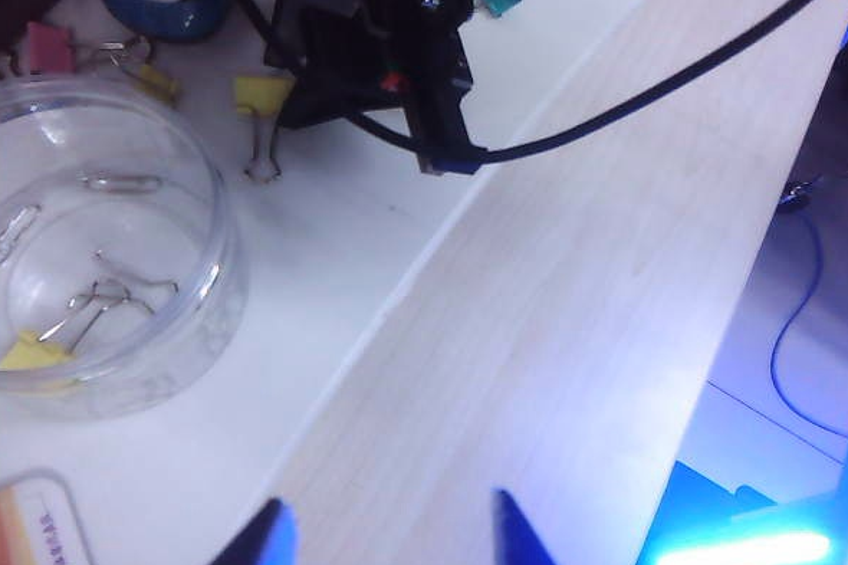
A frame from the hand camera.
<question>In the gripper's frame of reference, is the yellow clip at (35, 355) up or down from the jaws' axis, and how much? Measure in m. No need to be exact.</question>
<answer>It's 0.06m down.</answer>
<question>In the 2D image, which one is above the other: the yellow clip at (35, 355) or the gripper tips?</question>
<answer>The yellow clip at (35, 355) appears above the gripper tips in the 2D image.</answer>
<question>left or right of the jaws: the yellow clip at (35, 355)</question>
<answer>I'm going with left.</answer>
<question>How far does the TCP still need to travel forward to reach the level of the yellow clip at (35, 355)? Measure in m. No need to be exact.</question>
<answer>The yellow clip at (35, 355): 0.12m.</answer>
